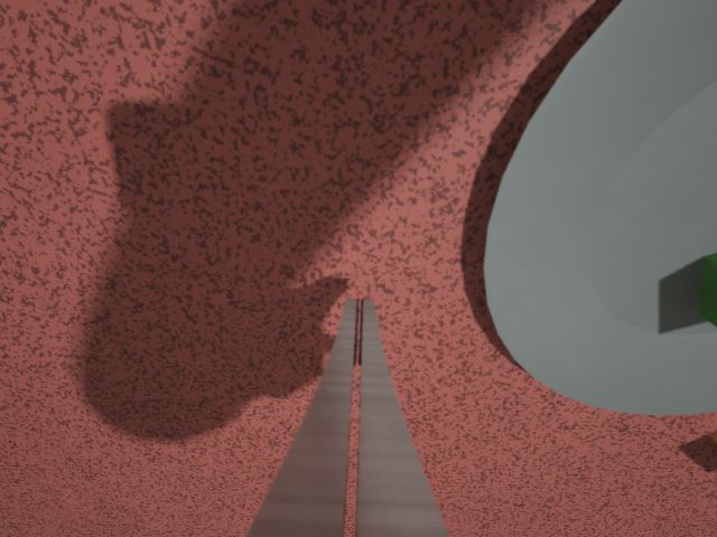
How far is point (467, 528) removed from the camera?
0.268 m

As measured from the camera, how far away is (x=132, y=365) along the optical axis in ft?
0.618

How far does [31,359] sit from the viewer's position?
0.189m

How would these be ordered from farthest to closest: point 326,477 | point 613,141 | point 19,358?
point 19,358 → point 613,141 → point 326,477

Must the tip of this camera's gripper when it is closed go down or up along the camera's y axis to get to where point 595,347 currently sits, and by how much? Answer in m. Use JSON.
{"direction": "down", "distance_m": 0.023}

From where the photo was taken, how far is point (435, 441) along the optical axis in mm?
213

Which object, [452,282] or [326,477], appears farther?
[452,282]

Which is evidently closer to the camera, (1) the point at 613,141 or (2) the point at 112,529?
(1) the point at 613,141

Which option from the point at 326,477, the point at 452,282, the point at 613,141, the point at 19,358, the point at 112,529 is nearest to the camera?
the point at 326,477

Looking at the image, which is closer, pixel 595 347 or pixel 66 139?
pixel 66 139

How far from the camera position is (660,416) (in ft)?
0.638

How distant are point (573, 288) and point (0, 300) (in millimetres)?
268

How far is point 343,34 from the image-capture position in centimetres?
10.9

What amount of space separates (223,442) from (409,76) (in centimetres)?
23.2

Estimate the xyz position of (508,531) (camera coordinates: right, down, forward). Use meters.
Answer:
(0.117, 0.207, 0.268)

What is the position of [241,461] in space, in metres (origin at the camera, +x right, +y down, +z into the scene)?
(-0.079, 0.131, 0.232)

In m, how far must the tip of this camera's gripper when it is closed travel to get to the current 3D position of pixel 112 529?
0.337

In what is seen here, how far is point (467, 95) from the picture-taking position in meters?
0.116

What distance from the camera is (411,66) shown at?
0.113 metres

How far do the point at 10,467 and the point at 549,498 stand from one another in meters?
0.385

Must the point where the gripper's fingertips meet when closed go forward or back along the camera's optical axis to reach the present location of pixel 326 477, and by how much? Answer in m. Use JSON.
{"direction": "back", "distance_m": 0.062}

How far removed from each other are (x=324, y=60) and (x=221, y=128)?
44mm

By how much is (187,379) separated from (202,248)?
8.8 centimetres

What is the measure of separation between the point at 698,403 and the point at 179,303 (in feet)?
0.848

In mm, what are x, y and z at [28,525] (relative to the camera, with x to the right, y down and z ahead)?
(-280, 219, 291)

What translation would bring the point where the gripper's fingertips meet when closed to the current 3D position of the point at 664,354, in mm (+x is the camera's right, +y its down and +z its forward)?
(144, 27, 34)

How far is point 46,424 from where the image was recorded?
0.218 meters
